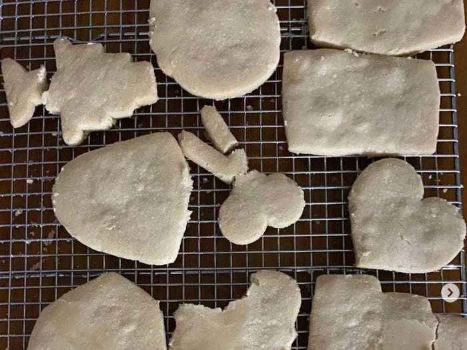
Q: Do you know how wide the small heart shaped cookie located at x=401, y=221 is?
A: 72 mm
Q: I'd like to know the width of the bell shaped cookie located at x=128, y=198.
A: 81 mm
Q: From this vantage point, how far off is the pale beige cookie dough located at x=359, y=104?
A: 512 mm
